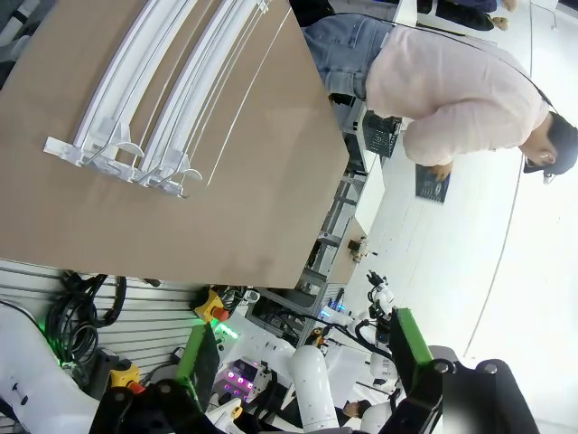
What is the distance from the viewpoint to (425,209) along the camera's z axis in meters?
4.27

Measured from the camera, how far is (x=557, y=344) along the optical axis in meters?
3.08

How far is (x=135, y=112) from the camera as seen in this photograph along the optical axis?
1.226 feet

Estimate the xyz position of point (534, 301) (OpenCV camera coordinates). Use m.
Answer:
(3.218, 1.042, 3.381)

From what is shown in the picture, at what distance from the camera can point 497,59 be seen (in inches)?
28.00

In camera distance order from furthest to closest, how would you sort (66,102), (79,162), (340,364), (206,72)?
(340,364) > (206,72) > (79,162) > (66,102)

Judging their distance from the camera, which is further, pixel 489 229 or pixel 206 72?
pixel 489 229

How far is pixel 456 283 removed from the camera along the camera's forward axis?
12.661 ft

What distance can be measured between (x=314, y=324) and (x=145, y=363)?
2.02 meters

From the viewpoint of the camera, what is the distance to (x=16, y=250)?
0.925 ft

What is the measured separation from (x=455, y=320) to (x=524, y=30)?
4860 millimetres

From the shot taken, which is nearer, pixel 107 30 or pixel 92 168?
pixel 107 30

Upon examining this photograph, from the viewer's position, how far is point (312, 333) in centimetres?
273.2

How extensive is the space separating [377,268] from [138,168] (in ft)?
13.72

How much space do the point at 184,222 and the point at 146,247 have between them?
9.0 cm

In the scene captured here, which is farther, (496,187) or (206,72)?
(496,187)

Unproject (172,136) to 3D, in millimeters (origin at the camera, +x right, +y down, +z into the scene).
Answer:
(-171, -124, 446)

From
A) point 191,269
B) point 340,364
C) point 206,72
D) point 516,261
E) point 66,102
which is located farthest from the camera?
point 516,261

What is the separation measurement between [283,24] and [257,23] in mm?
86

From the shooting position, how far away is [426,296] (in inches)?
155.75

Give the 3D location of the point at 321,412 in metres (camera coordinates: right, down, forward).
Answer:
(0.097, 0.572, 0.870)

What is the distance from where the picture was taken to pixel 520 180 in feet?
12.66

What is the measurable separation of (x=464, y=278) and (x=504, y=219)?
1.01 metres
